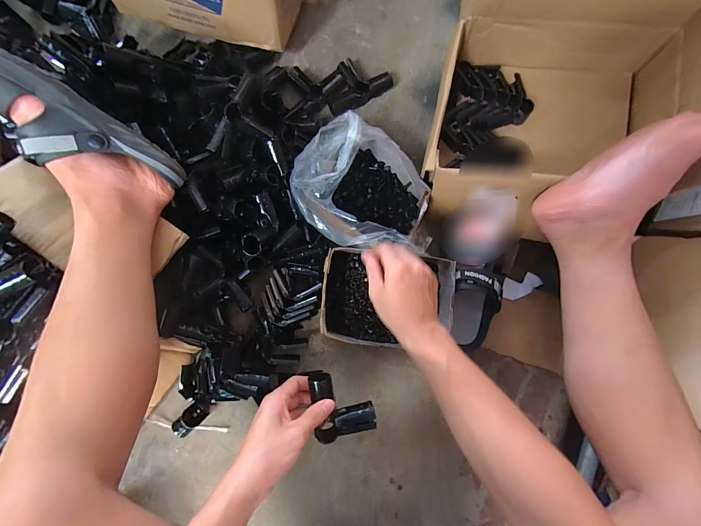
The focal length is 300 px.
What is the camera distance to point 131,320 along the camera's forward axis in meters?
0.37

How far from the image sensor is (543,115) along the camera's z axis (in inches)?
22.17

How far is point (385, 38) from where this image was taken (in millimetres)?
637

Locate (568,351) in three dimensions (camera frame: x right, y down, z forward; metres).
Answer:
(0.301, 0.122, 0.418)

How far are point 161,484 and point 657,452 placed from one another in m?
0.70

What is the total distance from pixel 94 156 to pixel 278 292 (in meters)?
0.29

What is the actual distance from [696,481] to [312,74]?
0.80m

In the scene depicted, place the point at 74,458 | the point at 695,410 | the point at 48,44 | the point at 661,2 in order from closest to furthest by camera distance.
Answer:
the point at 74,458 → the point at 695,410 → the point at 48,44 → the point at 661,2

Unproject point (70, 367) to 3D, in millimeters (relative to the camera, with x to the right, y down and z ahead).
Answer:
(-292, 109, 318)

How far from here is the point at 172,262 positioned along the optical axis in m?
0.44

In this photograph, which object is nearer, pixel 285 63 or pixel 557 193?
pixel 557 193

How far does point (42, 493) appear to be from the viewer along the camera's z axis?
0.904ft

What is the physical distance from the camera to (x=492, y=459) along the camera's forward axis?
300 millimetres

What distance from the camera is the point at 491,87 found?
0.55 metres

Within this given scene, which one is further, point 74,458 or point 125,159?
point 125,159

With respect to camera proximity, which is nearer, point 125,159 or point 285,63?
point 125,159

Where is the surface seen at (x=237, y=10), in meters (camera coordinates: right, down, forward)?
(-0.185, -0.413, 0.499)

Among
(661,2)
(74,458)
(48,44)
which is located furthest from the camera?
(661,2)

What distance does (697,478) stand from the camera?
318 mm

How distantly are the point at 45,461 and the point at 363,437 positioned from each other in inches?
16.95

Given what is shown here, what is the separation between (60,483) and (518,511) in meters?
0.42

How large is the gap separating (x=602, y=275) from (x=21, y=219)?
2.476 feet

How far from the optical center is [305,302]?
50.2 cm
